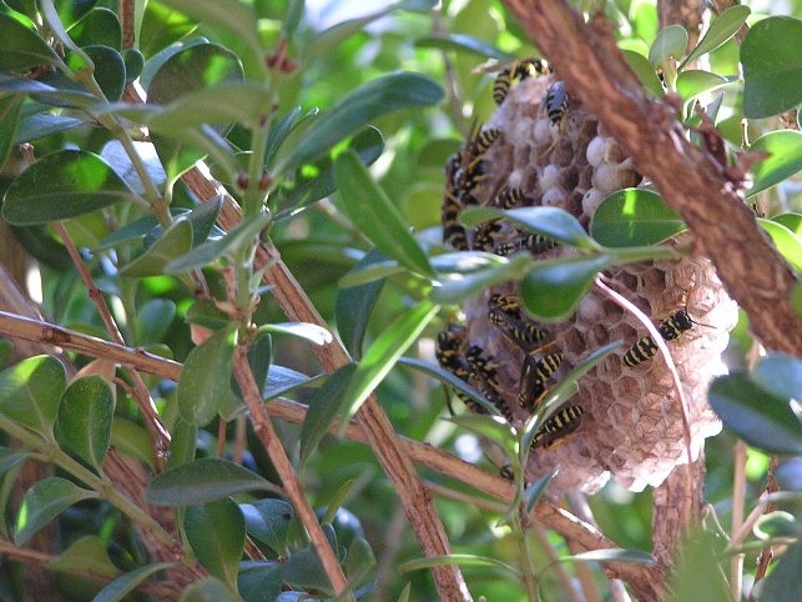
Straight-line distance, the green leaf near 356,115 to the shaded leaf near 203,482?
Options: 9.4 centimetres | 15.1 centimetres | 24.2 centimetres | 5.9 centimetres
9.4 centimetres
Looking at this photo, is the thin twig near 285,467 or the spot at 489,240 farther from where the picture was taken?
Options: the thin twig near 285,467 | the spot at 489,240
the spot at 489,240
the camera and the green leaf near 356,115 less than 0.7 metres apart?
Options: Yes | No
Yes
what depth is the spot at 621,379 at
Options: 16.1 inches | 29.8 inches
16.1 inches
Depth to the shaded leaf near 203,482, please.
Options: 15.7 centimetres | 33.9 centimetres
33.9 centimetres
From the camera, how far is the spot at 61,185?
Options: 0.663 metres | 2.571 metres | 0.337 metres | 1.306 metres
0.337 metres
